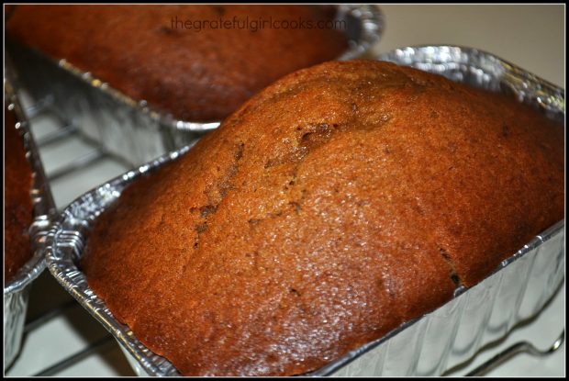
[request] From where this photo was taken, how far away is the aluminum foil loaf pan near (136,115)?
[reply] 38.8cm
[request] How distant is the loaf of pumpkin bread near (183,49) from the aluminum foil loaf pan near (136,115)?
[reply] 2.7cm
